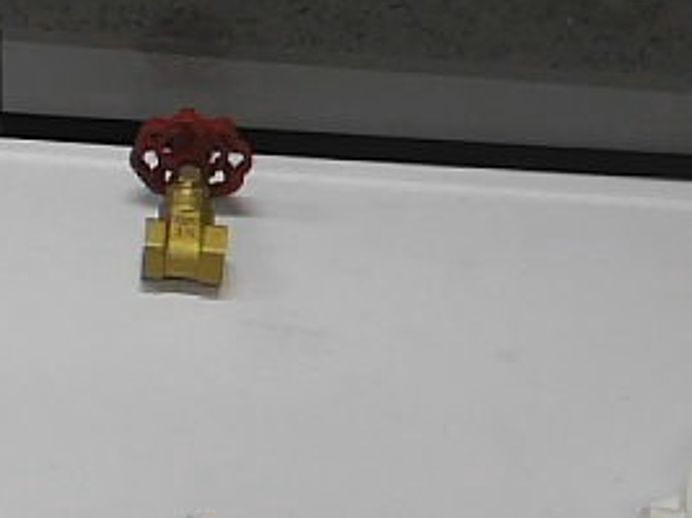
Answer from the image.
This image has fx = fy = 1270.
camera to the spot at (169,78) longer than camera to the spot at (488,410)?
yes

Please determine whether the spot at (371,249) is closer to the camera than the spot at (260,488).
no

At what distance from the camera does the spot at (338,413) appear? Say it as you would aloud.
forty-seven centimetres

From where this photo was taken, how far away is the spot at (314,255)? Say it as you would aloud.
fifty-five centimetres

